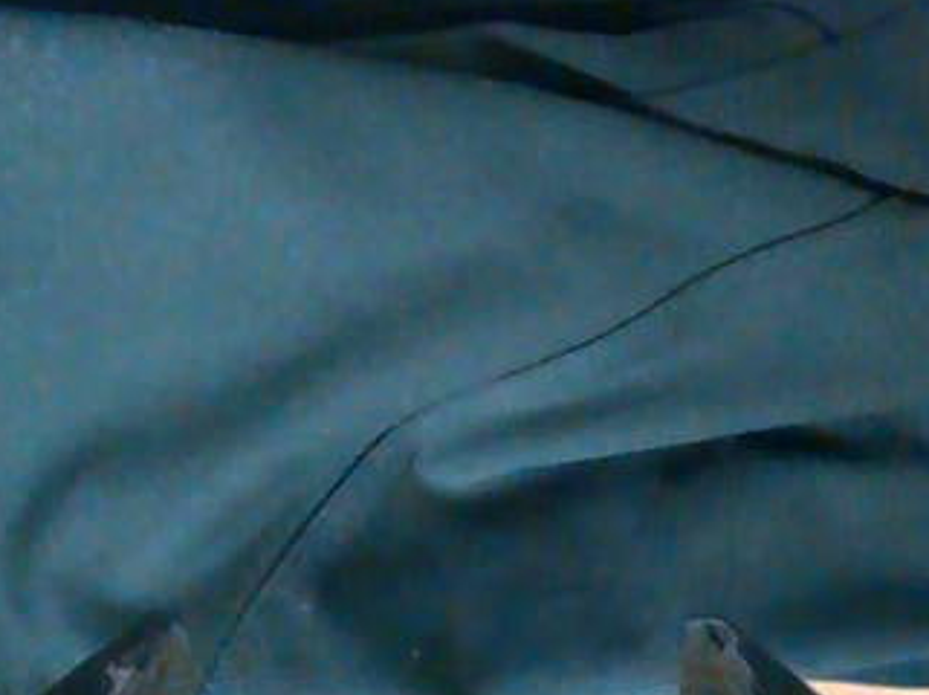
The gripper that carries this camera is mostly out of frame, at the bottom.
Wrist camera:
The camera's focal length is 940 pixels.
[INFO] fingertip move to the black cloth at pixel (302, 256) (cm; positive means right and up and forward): [-2.5, +1.5, +8.8]
